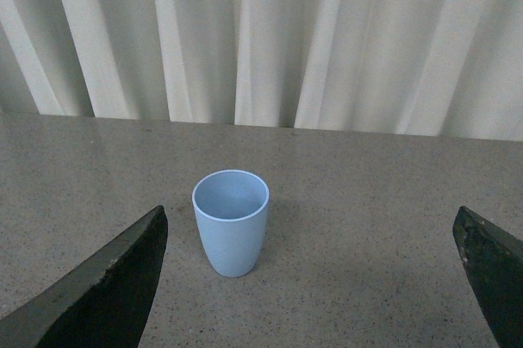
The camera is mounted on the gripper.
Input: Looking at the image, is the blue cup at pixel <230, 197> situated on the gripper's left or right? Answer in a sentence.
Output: In the photo, the blue cup at pixel <230, 197> is found to the left of the gripper.
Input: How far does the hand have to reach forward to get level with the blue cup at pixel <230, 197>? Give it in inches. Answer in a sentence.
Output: The approach-axis offset between the TCP and the blue cup at pixel <230, 197> is 9.4 inches.
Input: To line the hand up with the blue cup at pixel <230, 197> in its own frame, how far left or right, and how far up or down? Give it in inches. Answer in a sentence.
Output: In the gripper frame, pointing the fingers straight at the blue cup at pixel <230, 197> calls for a shift of 2.4 inches to the left and 7.2 inches down.
